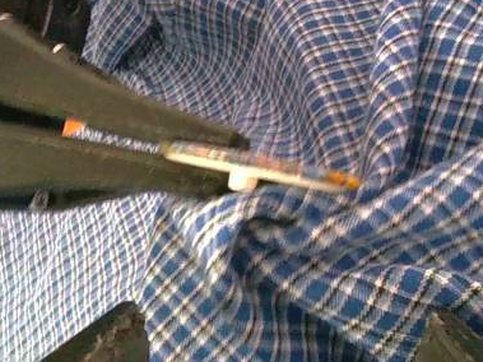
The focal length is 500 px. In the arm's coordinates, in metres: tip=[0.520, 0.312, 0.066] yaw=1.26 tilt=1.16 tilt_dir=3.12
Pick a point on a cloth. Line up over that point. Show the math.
Cloth: at (305, 302)
Going straight down, the gripper lands at: (332, 343)
Offset right in the image ≈ 0.002 m
Offset up in the image ≈ 0.004 m
Image right, in the arm's axes = (cos(yaw), sin(yaw)) = (cos(1.26), sin(1.26)) = (0.306, 0.952)
Image up, in the arm's axes = (-sin(yaw), cos(yaw)) = (-0.952, 0.306)
Move = offset right × image right + offset up × image up = 0.002 × (0.306, 0.952) + 0.004 × (-0.952, 0.306) = (-0.003, 0.003) m
Target = tip + move = (0.520, 0.312) + (-0.003, 0.003) = (0.517, 0.315) m
Distance to move = √((-0.003)² + 0.003²) = 0.004 m
Lined up before the move (within 0.02 m)? 0.004 < 0.02, so yes
